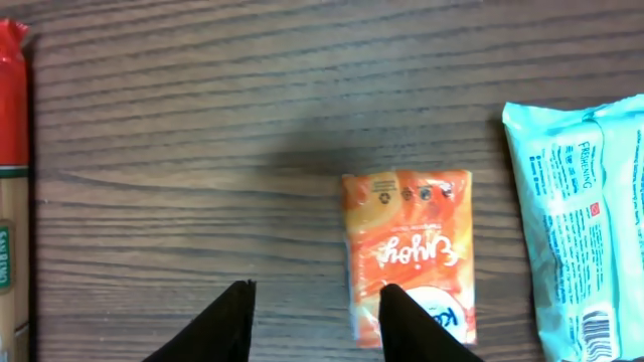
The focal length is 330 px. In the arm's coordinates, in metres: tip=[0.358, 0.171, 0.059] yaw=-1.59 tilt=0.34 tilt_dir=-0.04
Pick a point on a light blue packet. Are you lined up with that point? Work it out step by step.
Light blue packet: at (579, 212)
Where the gripper would land: (318, 239)
Gap right in the picture ≈ 0.108 m
Gap up in the picture ≈ 0.018 m
Picture right, in the arm's axes = (cos(yaw), sin(yaw)) = (cos(-1.59), sin(-1.59)) = (-0.019, -1.000)
Picture up, in the arm's axes = (-sin(yaw), cos(yaw)) = (1.000, -0.019)
Move = gap right * picture right + gap up * picture up = 0.108 * (-0.019, -1.000) + 0.018 * (1.000, -0.019) = (0.016, -0.108) m
New position = tip + move = (0.358, 0.171) + (0.016, -0.108) = (0.374, 0.063) m
Length of the move = sqrt(0.016^2 + (-0.108)^2) = 0.109 m
Lined up (within 0.02 m)? 0.109 >= 0.02, so no
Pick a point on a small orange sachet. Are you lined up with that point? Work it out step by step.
Small orange sachet: at (408, 241)
Where the gripper would land: (318, 239)
Gap right in the picture ≈ 0.037 m
Gap up in the picture ≈ 0.006 m
Picture right, in the arm's axes = (cos(yaw), sin(yaw)) = (cos(-1.59), sin(-1.59)) = (-0.019, -1.000)
Picture up, in the arm's axes = (-sin(yaw), cos(yaw)) = (1.000, -0.019)
Move = gap right * picture right + gap up * picture up = 0.037 * (-0.019, -1.000) + 0.006 * (1.000, -0.019) = (0.005, -0.037) m
New position = tip + move = (0.358, 0.171) + (0.005, -0.037) = (0.363, 0.134) m
Length of the move = sqrt(0.005^2 + (-0.037)^2) = 0.037 m
Lined up (within 0.02 m)? 0.037 >= 0.02, so no
